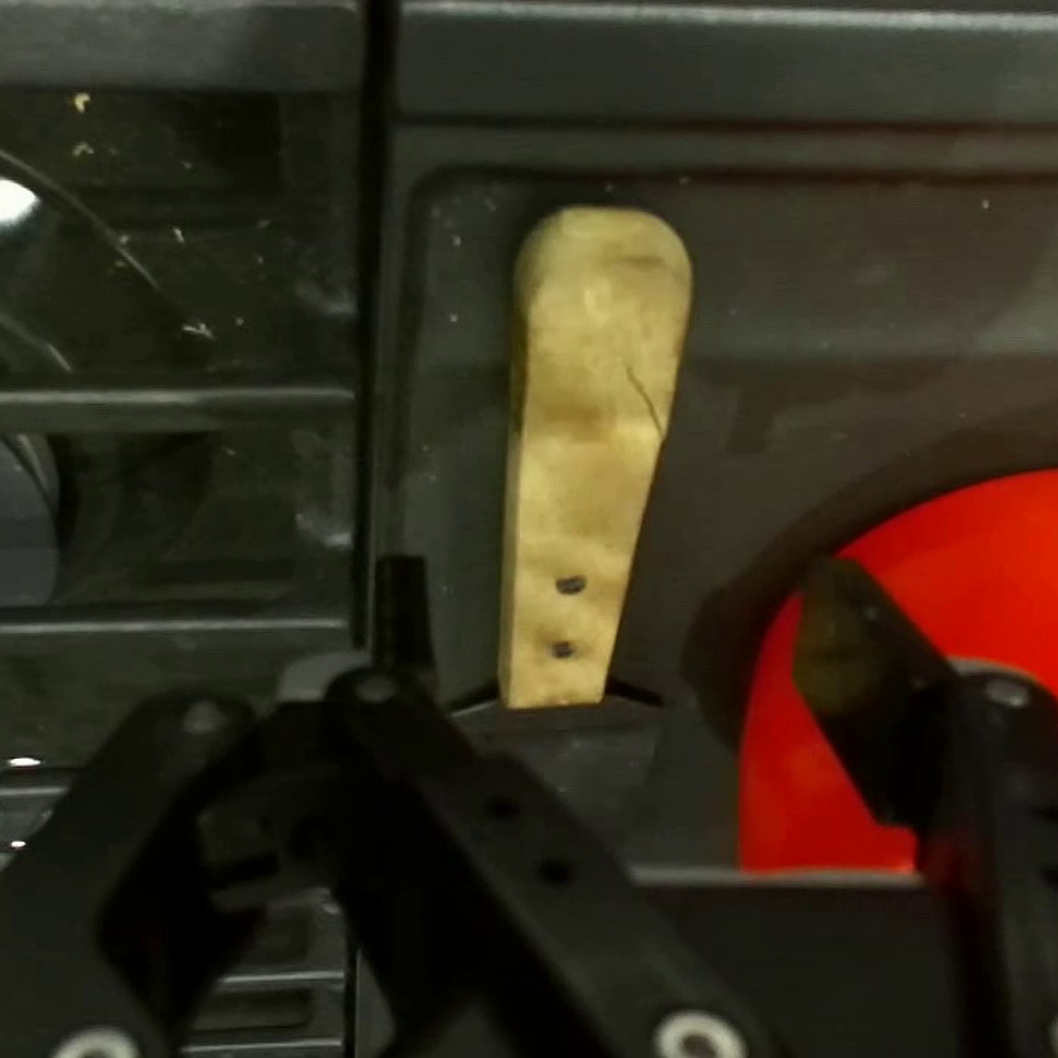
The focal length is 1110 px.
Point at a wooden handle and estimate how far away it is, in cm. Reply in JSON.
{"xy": [600, 259], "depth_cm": 17.1}
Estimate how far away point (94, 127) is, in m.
0.17
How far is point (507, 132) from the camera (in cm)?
16.2
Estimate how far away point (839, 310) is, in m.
0.20
